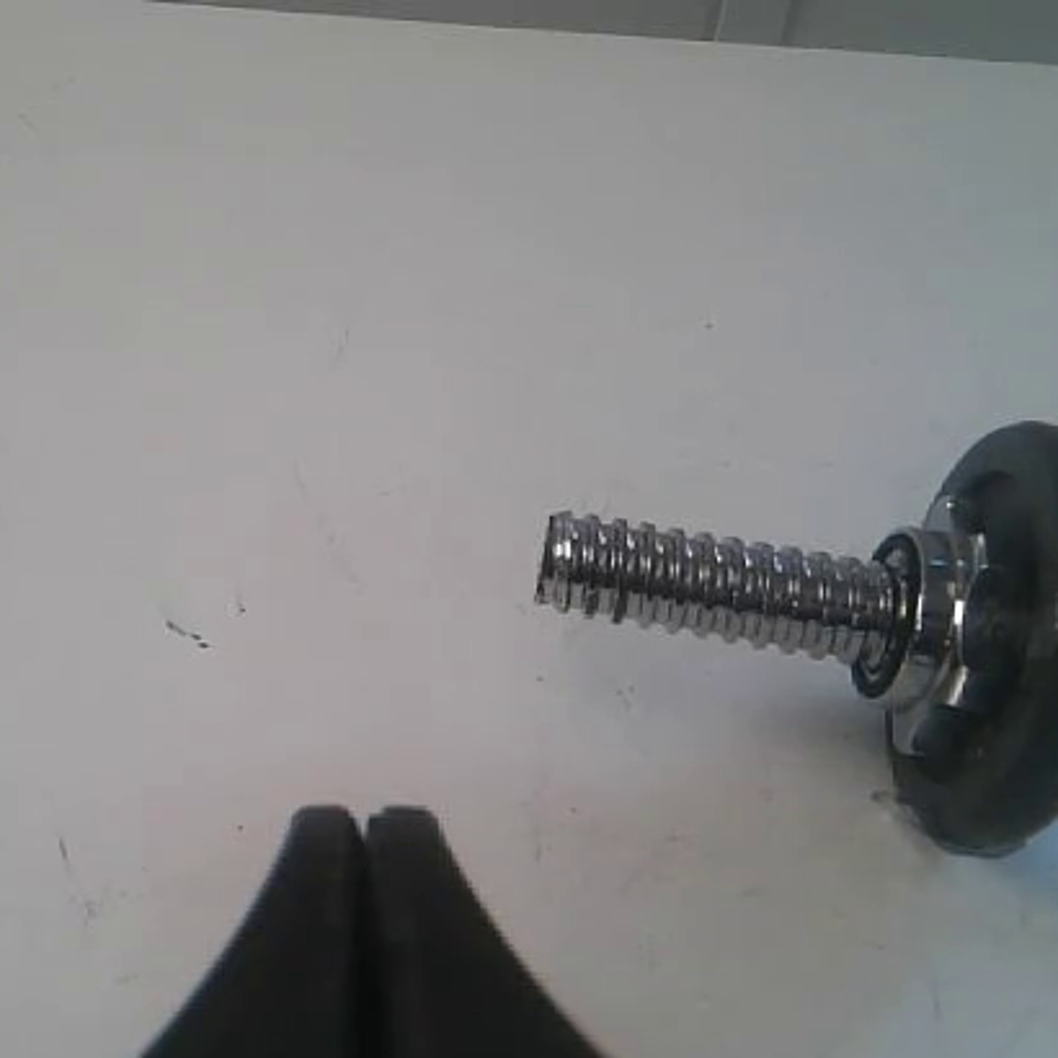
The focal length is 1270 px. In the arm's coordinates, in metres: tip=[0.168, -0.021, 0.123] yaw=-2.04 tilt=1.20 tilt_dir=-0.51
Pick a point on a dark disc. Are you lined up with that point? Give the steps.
Dark disc: at (1033, 646)
Spot straight below the gripper: below the picture
Gap right in the picture ≈ 0.122 m
Gap up in the picture ≈ 0.088 m
Picture right, in the arm's axes = (cos(yaw), sin(yaw)) = (cos(-2.04), sin(-2.04)) = (-0.452, -0.892)
Picture up, in the arm's axes = (-sin(yaw), cos(yaw)) = (0.892, -0.452)
Move = gap right · picture right + gap up · picture up = 0.122 · (-0.452, -0.892) + 0.088 · (0.892, -0.452) = (0.023, -0.149) m
Target = tip + move = (0.168, -0.021) + (0.023, -0.149) = (0.191, -0.170) m
Distance to move = √(0.023² + (-0.149)²) = 0.151 m
Lined up (within 0.02 m)? 0.151 ≥ 0.02, so no
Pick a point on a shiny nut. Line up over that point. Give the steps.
Shiny nut: at (919, 636)
Spot straight below the gripper: below the picture
Gap right in the picture ≈ 0.112 m
Gap up in the picture ≈ 0.100 m
Picture right, in the arm's axes = (cos(yaw), sin(yaw)) = (cos(-2.04), sin(-2.04)) = (-0.452, -0.892)
Picture up, in the arm's axes = (-sin(yaw), cos(yaw)) = (0.892, -0.452)
Move = gap right · picture right + gap up · picture up = 0.112 · (-0.452, -0.892) + 0.100 · (0.892, -0.452) = (0.039, -0.145) m
Target = tip + move = (0.168, -0.021) + (0.039, -0.145) = (0.207, -0.166) m
Distance to move = √(0.039² + (-0.145)²) = 0.150 m
Lined up before moving (within 0.02 m)? 0.150 ≥ 0.02, so no
